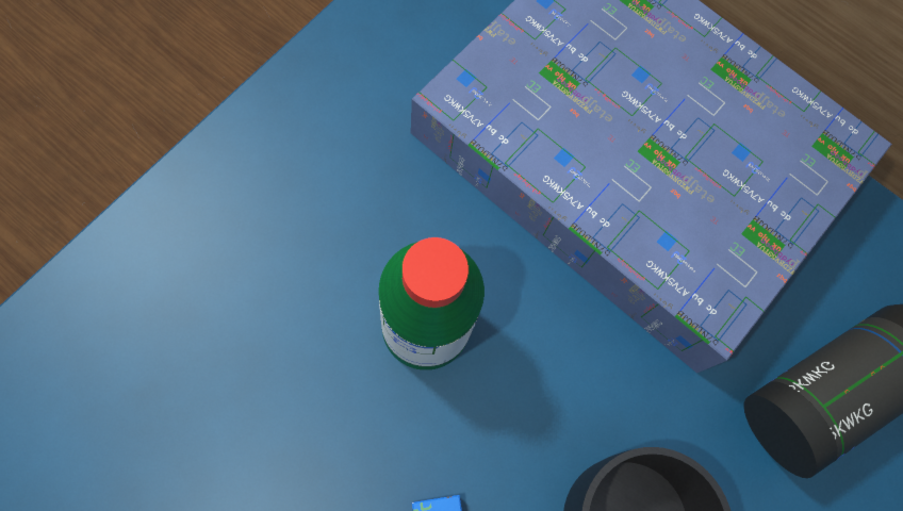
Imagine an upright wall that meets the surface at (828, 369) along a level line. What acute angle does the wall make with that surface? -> approx. 48°
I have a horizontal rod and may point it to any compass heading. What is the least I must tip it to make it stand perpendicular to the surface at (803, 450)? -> approx. 0°
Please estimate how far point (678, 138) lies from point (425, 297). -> approx. 21.1 cm
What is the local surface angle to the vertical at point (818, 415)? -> approx. 85°
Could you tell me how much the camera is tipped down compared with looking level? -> approx. 72°
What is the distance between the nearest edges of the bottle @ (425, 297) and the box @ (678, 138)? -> approx. 6.3 cm
